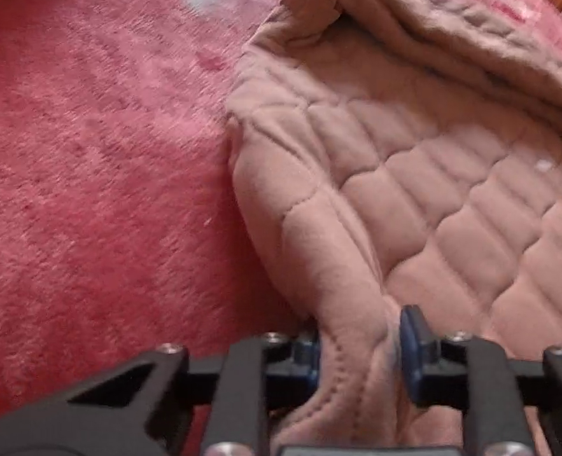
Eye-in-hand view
Prompt: How do the spot at pixel (87, 11) and the spot at pixel (233, 432) compare, which is closer to the camera?
Response: spot at pixel (233, 432)

Prompt: How far away from the viewer does the spot at pixel (461, 114) sit? Report lengths in inches. Digits only.
Response: 12.2

Prompt: How far is the spot at pixel (440, 346) from where the picture was taken? Report lengths in inches. Digits only.
Response: 4.1

